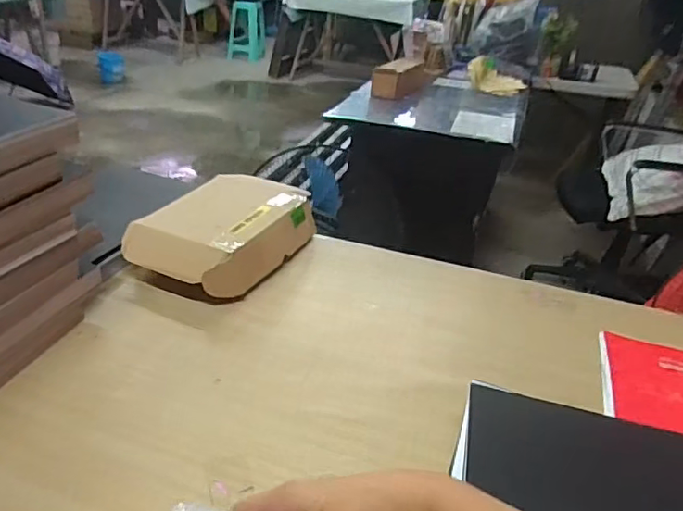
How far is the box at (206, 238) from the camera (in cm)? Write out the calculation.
Opposite edges: (147, 272), (298, 189)
Actual span ≈ 31.2 cm
Apparent span = √((298 − 147)² + (272 − 189)²) = 172 px
Focal length ≈ 550 px
Depth = focal length × actual span / apparent span = 550 × 31.2 / 172 = 99.8 cm
